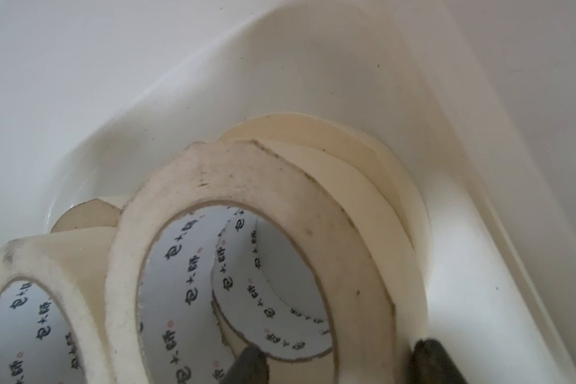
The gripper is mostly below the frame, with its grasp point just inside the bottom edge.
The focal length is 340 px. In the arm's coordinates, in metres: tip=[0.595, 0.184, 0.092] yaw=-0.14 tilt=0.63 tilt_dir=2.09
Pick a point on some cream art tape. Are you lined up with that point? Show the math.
Cream art tape: at (328, 227)
Going straight down, the gripper lands at: (333, 368)
Gap right in the picture ≈ 0.001 m
Gap up in the picture ≈ 0.036 m
Picture right, in the arm's axes = (cos(yaw), sin(yaw)) = (cos(-0.14), sin(-0.14)) = (0.990, -0.140)
Picture up, in the arm's axes = (-sin(yaw), cos(yaw)) = (0.140, 0.990)
Move = gap right · picture right + gap up · picture up = 0.001 · (0.990, -0.140) + 0.036 · (0.140, 0.990) = (0.006, 0.035) m
Target = tip + move = (0.595, 0.184) + (0.006, 0.035) = (0.601, 0.219) m
Length of the move = √(0.006² + 0.035²) = 0.036 m
Lined up (within 0.02 m)? 0.036 ≥ 0.02, so no
